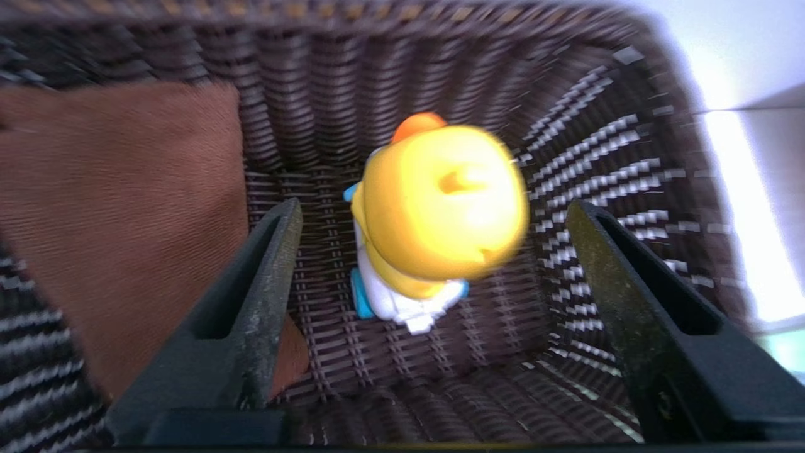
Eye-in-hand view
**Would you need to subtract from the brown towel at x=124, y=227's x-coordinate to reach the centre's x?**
No

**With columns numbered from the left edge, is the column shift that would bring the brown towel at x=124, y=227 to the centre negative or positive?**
Positive

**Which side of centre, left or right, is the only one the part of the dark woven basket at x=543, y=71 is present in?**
Right

